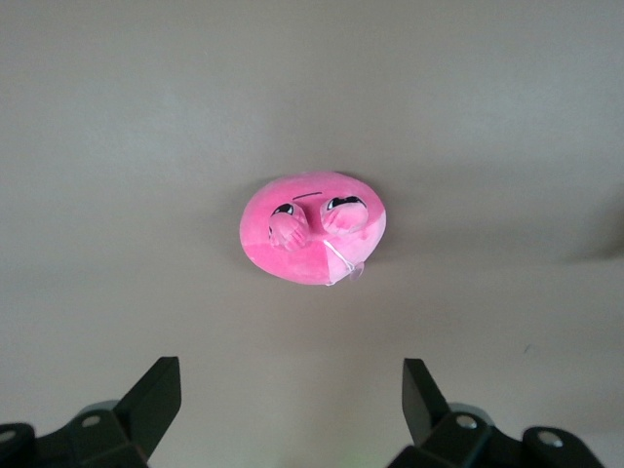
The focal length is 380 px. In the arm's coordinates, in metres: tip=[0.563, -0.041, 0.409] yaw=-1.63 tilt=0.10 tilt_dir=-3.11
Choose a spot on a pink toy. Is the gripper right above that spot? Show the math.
Pink toy: at (313, 226)
Where the gripper would land: (303, 247)
Error right in the image ≈ 0.012 m
Error up in the image ≈ 0.025 m
Image right, in the arm's axes = (cos(yaw), sin(yaw)) = (cos(-1.63), sin(-1.63)) = (-0.059, -0.998)
Image up, in the arm's axes = (-sin(yaw), cos(yaw)) = (0.998, -0.059)
Move = error right × image right + error up × image up = 0.012 × (-0.059, -0.998) + 0.025 × (0.998, -0.059) = (0.024, -0.013) m
Goal = tip + move = (0.563, -0.041) + (0.024, -0.013) = (0.587, -0.054) m
Distance to move = √(0.024² + (-0.013)²) = 0.027 m
Lined up (within 0.02 m)? 0.027 ≥ 0.02, so no
